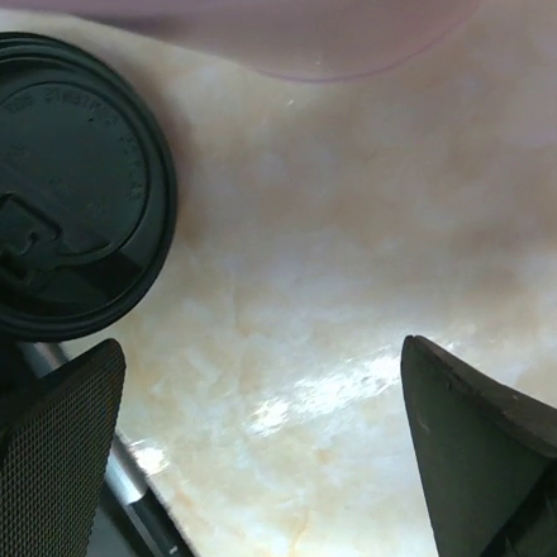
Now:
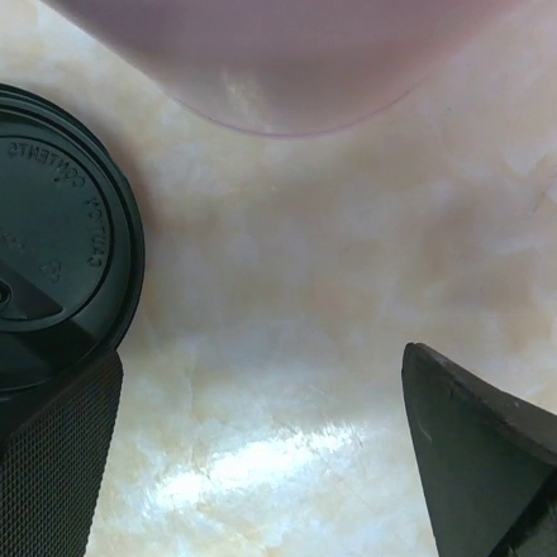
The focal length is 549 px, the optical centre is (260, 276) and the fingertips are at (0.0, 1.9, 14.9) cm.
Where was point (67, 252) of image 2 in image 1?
[109, 188]
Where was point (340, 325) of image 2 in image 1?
[371, 235]
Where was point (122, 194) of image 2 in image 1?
[151, 129]
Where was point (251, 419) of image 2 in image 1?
[292, 331]
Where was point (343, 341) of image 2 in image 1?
[376, 250]
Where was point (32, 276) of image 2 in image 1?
[79, 213]
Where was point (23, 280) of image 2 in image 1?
[72, 218]
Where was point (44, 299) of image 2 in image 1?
[93, 234]
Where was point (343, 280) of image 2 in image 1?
[371, 190]
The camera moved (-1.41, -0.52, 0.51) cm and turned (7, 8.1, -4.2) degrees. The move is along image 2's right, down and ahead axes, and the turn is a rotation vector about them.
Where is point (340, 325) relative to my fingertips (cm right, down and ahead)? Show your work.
In image 1: (371, 235)
Lens distortion: small
With the camera's turn undone = (371, 235) rotated by (-7, -8.1, 4.2) degrees = (292, 308)
Parallax in x = 292 - 340 = -48 px
Pixels from centre = 292 - 260 = 32 px
Depth = (focal length · move right - pixels from centre · move ahead) / parallax = (549 · (-1.41) - 32 · 0.51) / (-48) = (-774.09 - 16.32) / (-48) = -790.41 / (-48) = 16.5 cm
Right of the camera = (x - centre x) · depth / focal length = (340 - 260) · 16.5 / 549 = 2.4 cm
Down from the camera = (y - centre y) · depth / focal length = (325 - 276) · 16.5 / 549 = 1.5 cm
From the fingertips = (right, down, depth) - fingertips = (2.4, 1.5, 16.5) - (0.0, 1.9, 14.9) = (2.4, -0.4, 1.6) cm
Between the fingers? maybe
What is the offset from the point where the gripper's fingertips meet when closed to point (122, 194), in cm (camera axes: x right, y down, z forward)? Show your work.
In image 1: (151, 129)
Lens distortion: small
With the camera's turn undone = (151, 129) rotated by (-7, -8.1, 4.2) degrees = (80, 184)
Parallax in x = 80 - 122 = -42 px
Pixels from centre = 80 - 260 = -180 px
Depth = (focal length · move right - pixels from centre · move ahead) / parallax = (549 · (-1.41) - (-180) · 0.51) / (-42) = (-774.09 - (-91.8)) / (-42) = -682.29 / (-42) = 16.2 cm
Right of the camera = (x - centre x) · depth / focal length = (122 - 260) · 16.2 / 549 = -4.1 cm
Down from the camera = (y - centre y) · depth / focal length = (194 - 276) · 16.2 / 549 = -2.4 cm
From the fingertips = (right, down, depth) - fingertips = (-4.1, -2.4, 16.2) - (0.0, 1.9, 14.9) = (-4.1, -4.3, 1.3) cm
Between the fingers? no
